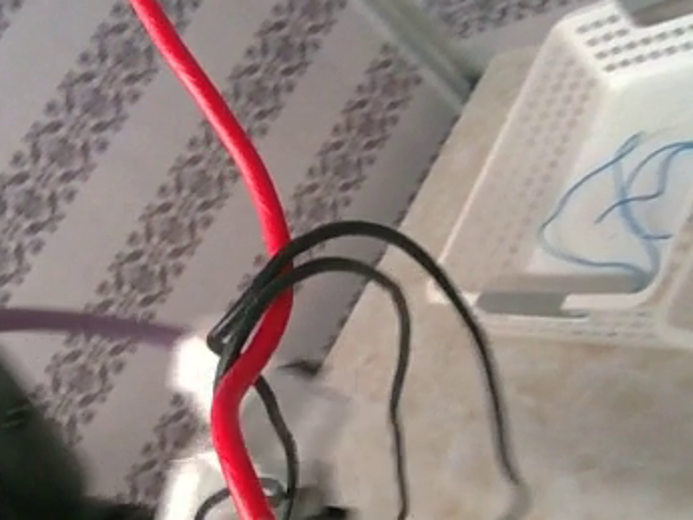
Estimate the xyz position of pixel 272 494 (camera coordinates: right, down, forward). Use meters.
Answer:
(-0.019, 0.060, 0.197)

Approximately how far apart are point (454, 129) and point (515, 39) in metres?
0.116

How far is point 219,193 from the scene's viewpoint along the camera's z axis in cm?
85.5

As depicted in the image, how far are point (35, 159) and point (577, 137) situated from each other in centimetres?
50.4

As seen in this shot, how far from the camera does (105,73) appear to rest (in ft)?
2.571

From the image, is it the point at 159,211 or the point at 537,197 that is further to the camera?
the point at 159,211

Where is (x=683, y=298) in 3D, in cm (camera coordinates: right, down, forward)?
(19.5, 2.3, 47.0)

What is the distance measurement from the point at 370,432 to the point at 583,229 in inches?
10.13

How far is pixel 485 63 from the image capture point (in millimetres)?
981

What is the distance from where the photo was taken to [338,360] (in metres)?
0.832

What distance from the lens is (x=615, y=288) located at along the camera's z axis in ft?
2.008

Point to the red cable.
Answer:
[248, 155]

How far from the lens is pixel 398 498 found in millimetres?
646

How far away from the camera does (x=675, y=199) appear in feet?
2.038

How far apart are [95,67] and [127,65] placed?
0.108 ft

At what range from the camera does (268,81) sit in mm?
882

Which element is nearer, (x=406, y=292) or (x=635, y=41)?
(x=635, y=41)

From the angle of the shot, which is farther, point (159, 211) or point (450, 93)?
point (450, 93)
